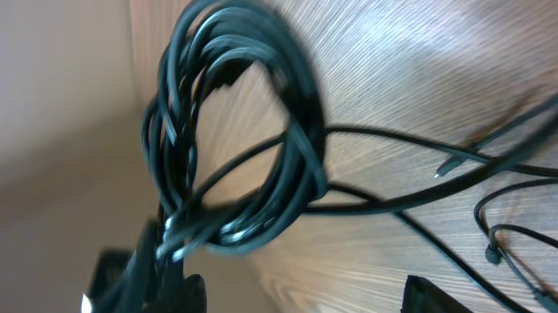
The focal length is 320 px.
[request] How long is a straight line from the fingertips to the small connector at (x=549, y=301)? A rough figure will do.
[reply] 0.22 m in a straight line.
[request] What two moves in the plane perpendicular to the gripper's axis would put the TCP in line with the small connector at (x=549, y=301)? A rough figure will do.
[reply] It's 0.17 m to the right and 0.10 m down in the gripper's frame.
